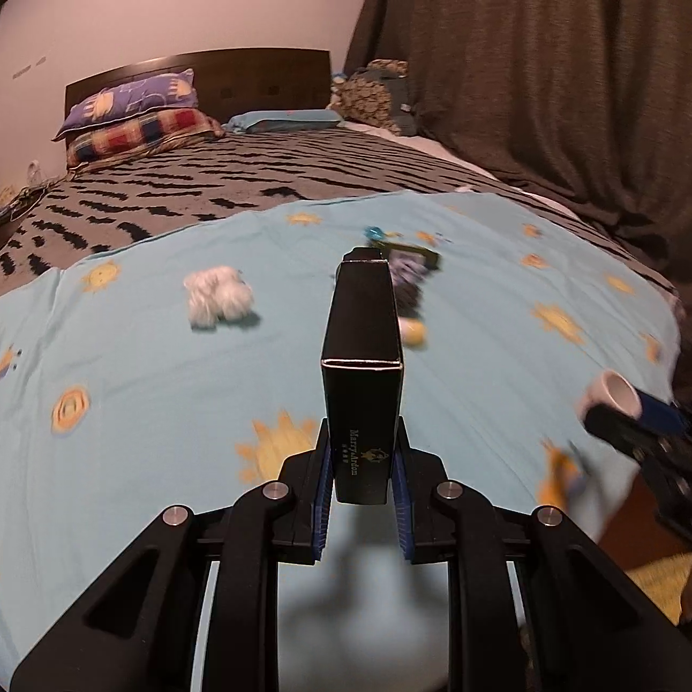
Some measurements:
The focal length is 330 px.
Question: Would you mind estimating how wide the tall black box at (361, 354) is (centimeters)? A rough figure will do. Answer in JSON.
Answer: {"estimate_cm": 2}

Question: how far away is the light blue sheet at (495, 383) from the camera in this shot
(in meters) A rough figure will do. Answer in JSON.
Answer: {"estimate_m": 0.24}

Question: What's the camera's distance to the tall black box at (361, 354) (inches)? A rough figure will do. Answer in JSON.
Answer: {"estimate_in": 3}

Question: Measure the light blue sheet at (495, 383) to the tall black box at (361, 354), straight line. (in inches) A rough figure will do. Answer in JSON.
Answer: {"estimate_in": 8}

